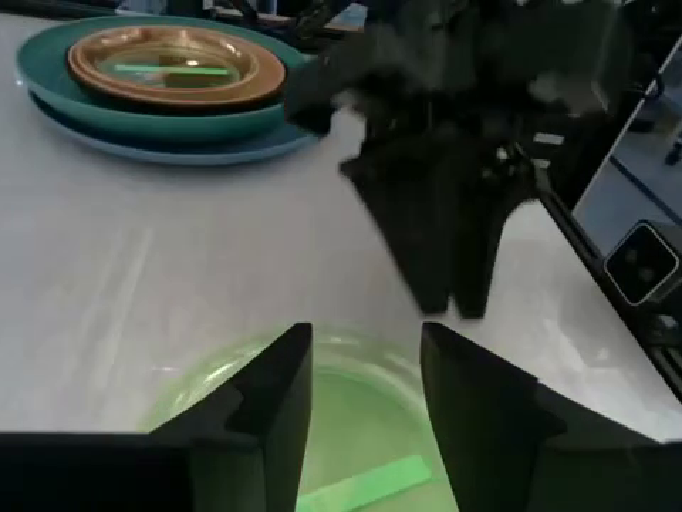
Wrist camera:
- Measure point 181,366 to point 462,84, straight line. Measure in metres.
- 0.181 m
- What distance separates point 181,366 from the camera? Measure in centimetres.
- 22.5 cm
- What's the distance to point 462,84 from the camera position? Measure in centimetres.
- 18.0 cm
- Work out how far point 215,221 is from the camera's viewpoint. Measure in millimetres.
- 316 mm
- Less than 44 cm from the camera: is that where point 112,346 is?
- Yes
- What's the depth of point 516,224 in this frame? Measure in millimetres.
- 385 mm
